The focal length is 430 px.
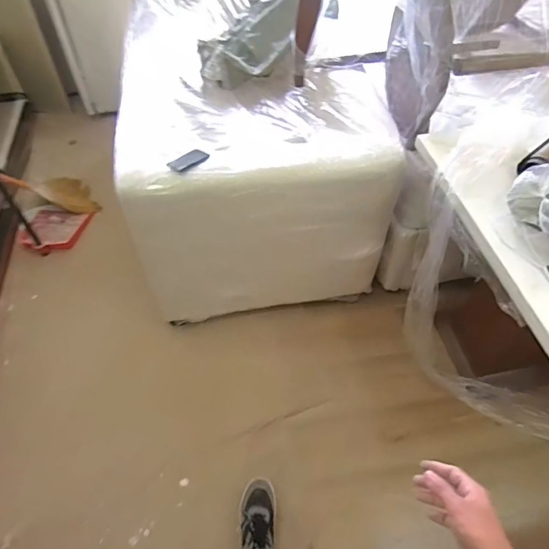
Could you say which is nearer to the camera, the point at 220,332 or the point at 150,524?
the point at 150,524

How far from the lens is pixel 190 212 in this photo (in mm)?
1374

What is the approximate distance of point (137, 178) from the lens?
118.0 centimetres

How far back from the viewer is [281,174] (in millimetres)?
1271

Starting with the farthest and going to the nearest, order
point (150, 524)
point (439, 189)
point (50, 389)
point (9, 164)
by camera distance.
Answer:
point (9, 164)
point (50, 389)
point (150, 524)
point (439, 189)

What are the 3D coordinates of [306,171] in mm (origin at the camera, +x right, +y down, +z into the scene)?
(93, -304, 1257)

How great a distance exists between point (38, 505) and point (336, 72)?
1825 millimetres

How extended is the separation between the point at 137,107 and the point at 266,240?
670 mm

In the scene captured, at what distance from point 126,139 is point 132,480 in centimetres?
113.4

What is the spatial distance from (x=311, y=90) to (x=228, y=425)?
125.4cm

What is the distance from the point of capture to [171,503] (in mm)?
1386

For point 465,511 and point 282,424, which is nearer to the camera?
point 465,511

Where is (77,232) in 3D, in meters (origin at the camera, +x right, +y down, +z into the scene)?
(-0.986, -0.212, 2.121)

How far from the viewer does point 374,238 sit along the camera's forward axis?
5.050ft

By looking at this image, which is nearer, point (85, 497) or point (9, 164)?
point (85, 497)

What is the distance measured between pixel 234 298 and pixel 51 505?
0.926m

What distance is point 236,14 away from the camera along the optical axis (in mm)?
2106

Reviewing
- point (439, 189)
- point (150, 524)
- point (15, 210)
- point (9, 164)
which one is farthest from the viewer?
point (9, 164)

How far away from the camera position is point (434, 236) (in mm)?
1225

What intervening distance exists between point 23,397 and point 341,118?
1516 mm

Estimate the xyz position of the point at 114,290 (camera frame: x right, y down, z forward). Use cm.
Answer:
(-66.8, 6.7, 177.4)

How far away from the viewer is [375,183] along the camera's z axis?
131.3 centimetres

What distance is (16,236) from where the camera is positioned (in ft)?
6.982
